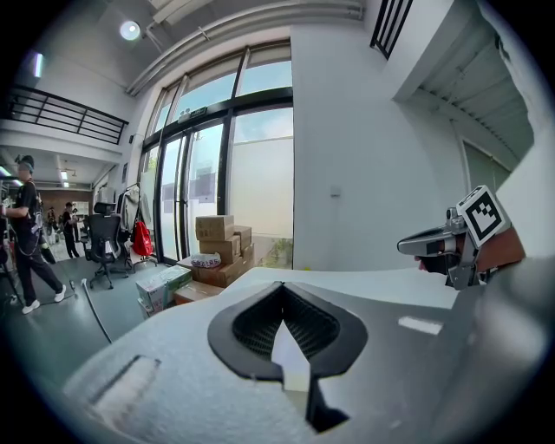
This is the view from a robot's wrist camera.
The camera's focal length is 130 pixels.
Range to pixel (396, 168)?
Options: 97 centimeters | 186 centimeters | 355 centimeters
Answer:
97 centimeters
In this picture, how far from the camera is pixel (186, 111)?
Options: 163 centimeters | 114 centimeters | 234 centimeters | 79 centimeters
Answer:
163 centimeters
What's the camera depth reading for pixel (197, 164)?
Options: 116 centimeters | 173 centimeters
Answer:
173 centimeters
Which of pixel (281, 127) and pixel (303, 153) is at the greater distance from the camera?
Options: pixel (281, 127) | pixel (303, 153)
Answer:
pixel (281, 127)
